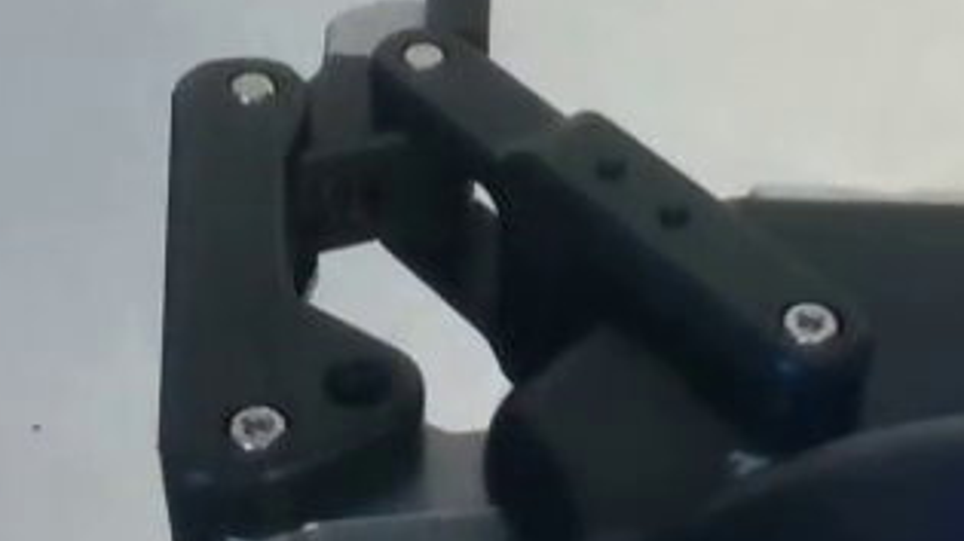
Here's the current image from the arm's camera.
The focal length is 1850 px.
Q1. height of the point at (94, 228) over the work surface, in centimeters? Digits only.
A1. 0.0

